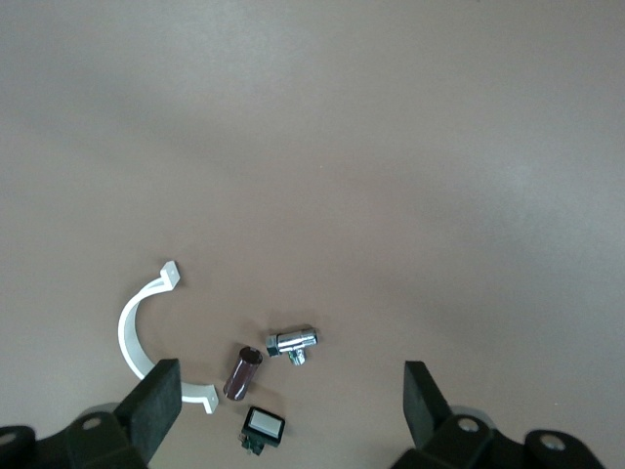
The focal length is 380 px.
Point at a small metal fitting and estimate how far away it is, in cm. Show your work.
Position in the image: (291, 342)
Edges: (268, 353), (312, 345)
Apparent size = sqrt((312 - 268)^2 + (353 - 345)^2) = 45 px
True size: about 5.2 cm
Distance from the camera = focal length * true size / apparent size = 380 * 5.2 / 45 = 43.9 cm
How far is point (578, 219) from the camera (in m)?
0.38
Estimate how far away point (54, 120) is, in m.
0.40
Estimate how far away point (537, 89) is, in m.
0.35
